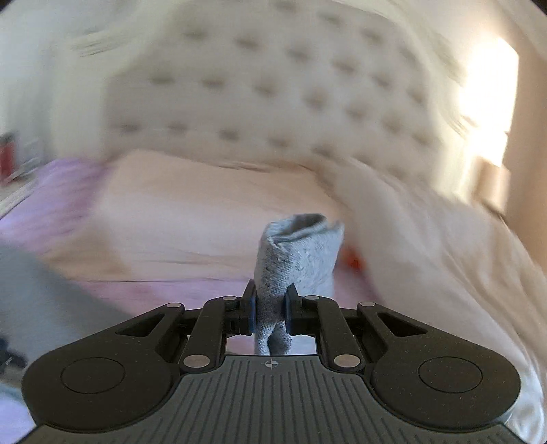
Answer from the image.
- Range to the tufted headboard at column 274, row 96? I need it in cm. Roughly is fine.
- Close to 75 cm.
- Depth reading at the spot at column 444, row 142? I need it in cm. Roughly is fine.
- I'd say 91 cm.
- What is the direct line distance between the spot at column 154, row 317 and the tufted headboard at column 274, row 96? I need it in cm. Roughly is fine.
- Estimated: 81 cm.
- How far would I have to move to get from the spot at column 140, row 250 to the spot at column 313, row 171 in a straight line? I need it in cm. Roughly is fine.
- Roughly 57 cm in a straight line.
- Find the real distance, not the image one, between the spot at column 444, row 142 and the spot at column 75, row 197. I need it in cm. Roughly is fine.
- I'd say 144 cm.
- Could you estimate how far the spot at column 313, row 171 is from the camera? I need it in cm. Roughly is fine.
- Depth: 81 cm.
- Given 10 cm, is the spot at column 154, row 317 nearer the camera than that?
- Yes
